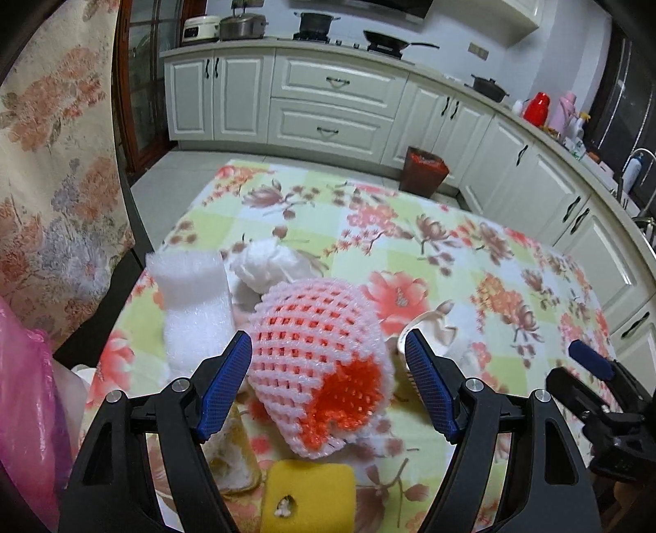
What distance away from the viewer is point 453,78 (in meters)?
1.303

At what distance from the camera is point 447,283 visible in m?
0.258

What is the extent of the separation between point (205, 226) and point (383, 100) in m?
1.379

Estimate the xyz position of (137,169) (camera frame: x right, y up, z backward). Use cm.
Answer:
(-130.3, 68.7, -124.2)

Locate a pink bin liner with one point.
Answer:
(24, 393)

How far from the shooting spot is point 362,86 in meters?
1.123

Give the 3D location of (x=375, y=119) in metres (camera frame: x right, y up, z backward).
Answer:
(0.272, 0.886, -1.279)

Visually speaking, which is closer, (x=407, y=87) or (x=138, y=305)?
(x=138, y=305)

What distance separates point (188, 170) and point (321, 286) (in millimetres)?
1635

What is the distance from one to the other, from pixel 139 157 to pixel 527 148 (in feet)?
7.664

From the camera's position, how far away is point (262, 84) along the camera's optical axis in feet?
3.704

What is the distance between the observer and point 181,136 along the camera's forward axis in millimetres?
1372

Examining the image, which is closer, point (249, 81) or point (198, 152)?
point (249, 81)

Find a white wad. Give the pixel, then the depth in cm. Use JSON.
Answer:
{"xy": [267, 267], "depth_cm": 18.2}

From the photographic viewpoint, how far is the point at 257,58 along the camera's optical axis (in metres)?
0.997

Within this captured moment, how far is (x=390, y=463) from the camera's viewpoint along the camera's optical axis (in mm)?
140

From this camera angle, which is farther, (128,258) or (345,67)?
(345,67)

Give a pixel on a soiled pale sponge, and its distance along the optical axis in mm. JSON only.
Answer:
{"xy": [233, 455], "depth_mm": 108}

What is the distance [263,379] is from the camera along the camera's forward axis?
11.3 centimetres

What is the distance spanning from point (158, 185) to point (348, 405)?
1641 millimetres

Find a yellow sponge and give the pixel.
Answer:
[308, 504]

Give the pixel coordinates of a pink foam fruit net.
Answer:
[315,361]
